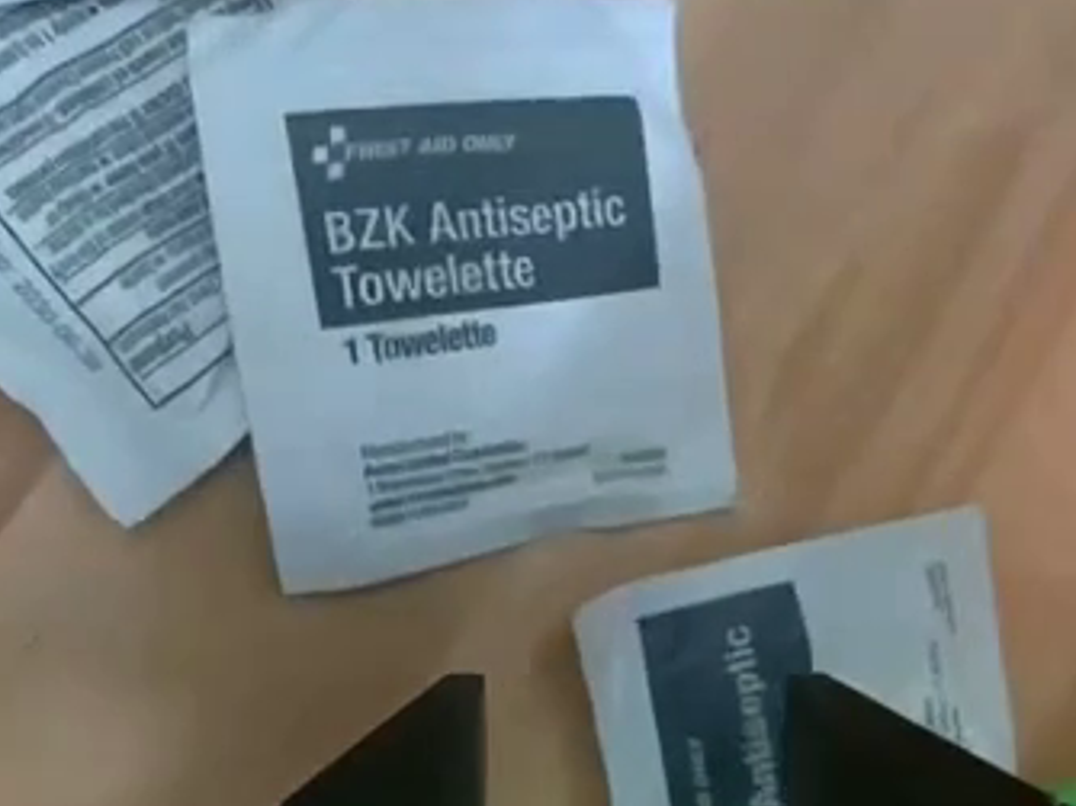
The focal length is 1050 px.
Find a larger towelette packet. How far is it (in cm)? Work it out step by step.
Pixel: (464, 293)
Edges: (229, 310), (708, 233)
Size in pixels = sqrt((708 - 229)**2 + (310 - 233)**2) = 485 px
Actual size ~ 5.3 cm
Depth = focal length * actual size / size in pixels = 1050 * 5.3 / 485 = 11.5 cm
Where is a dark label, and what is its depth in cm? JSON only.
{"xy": [714, 727], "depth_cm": 12.0}
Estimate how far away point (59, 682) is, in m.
0.10
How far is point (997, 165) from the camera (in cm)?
13.0
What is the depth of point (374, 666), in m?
0.11
